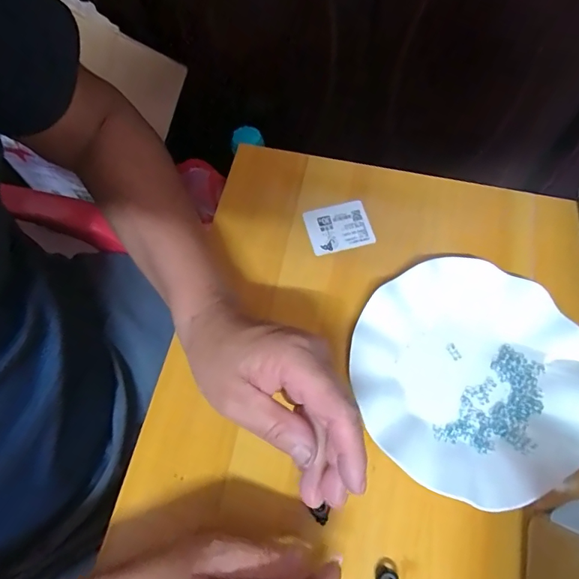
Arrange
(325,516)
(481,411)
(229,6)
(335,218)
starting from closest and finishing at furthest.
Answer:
1. (325,516)
2. (481,411)
3. (335,218)
4. (229,6)

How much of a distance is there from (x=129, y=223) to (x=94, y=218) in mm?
102

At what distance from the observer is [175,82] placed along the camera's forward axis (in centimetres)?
70.8

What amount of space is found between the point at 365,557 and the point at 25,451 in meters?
0.249

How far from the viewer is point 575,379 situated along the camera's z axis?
0.347 meters

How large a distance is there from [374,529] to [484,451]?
100 millimetres

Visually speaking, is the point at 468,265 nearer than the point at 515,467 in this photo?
No

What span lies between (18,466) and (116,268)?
0.213 m

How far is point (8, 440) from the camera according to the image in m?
0.298

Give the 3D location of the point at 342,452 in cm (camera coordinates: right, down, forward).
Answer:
(2.9, 8.9, 24.4)

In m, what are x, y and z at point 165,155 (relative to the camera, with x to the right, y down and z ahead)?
(-0.108, -0.116, 0.388)

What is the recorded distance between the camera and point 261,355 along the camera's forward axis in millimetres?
262

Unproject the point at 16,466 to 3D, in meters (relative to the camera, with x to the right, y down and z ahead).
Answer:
(-0.184, 0.120, 0.301)

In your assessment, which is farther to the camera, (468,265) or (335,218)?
(335,218)

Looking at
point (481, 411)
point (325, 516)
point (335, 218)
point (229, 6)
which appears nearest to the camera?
point (325, 516)

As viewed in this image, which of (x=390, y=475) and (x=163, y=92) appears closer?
(x=390, y=475)

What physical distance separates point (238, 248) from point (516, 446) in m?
0.280

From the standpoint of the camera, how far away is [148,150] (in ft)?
1.251

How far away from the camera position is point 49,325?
1.074ft

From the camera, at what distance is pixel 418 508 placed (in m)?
0.323

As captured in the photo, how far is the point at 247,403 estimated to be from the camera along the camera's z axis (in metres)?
0.265

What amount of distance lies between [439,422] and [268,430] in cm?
15.4

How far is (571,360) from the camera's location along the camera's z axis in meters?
0.353
